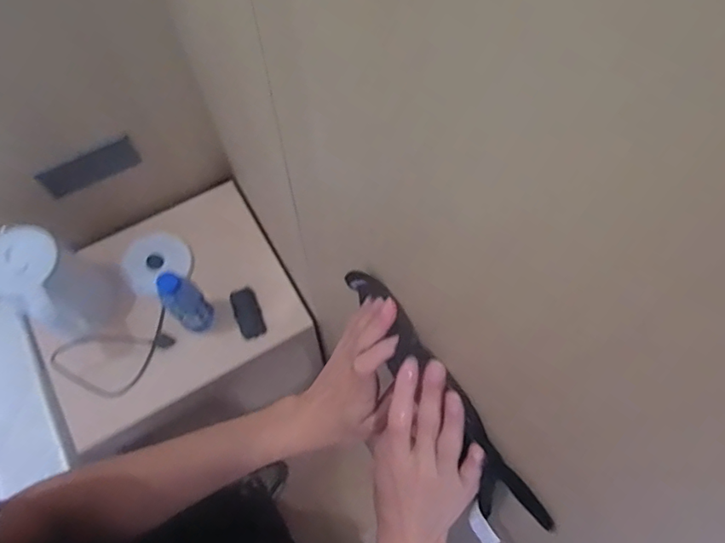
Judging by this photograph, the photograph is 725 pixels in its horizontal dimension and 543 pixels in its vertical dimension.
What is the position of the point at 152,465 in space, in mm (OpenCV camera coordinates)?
(-171, 158, 432)

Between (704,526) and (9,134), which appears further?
(704,526)

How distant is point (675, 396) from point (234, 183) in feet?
3.465

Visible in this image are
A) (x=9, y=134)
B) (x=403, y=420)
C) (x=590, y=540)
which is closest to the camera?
(x=403, y=420)

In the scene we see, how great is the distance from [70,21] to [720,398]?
4.391ft

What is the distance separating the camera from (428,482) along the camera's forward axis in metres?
0.384

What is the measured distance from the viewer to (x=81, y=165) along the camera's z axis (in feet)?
2.952

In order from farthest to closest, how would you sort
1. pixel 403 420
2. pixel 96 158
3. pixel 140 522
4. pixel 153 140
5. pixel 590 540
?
pixel 590 540 → pixel 153 140 → pixel 96 158 → pixel 140 522 → pixel 403 420

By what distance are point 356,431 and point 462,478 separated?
0.342 feet

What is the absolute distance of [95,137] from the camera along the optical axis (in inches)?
35.78

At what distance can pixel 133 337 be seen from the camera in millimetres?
978

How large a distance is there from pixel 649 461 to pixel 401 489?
38.13 inches

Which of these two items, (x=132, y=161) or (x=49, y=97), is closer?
(x=49, y=97)

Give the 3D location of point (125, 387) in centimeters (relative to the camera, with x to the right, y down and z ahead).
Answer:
(-43.0, 21.1, 96.5)

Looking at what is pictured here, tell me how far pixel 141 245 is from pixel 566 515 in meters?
1.082

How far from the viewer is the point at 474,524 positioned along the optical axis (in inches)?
15.98

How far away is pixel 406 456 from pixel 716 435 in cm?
96.4

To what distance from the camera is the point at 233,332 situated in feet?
3.280

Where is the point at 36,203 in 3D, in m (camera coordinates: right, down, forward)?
(-0.559, -0.116, 0.914)

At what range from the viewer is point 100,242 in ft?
3.498

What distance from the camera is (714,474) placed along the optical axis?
40.01 inches

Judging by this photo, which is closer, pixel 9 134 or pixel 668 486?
pixel 9 134

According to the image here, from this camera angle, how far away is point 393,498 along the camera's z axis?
15.53 inches
